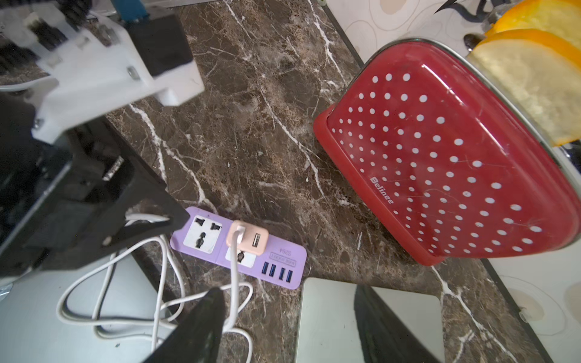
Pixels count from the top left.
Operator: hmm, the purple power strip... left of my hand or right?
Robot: left
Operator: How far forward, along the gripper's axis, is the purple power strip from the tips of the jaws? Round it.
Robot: 12 cm
